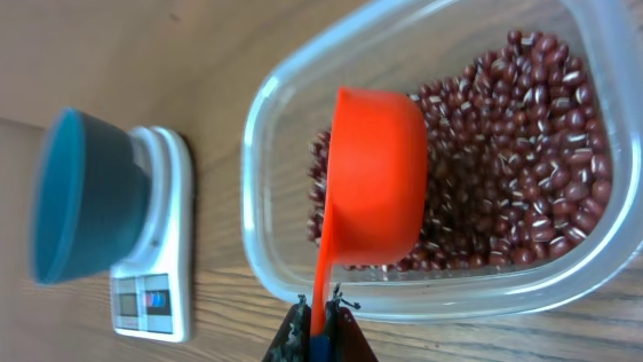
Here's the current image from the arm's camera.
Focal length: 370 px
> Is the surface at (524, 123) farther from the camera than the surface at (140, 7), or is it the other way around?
From the camera's viewpoint, the farther of the surface at (524, 123) and the surface at (140, 7) is the surface at (140, 7).
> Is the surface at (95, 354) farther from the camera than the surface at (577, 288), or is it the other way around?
From the camera's viewpoint, the farther of the surface at (95, 354) and the surface at (577, 288) is the surface at (95, 354).
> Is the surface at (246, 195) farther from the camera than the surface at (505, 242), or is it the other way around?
From the camera's viewpoint, the farther of the surface at (246, 195) and the surface at (505, 242) is the surface at (246, 195).
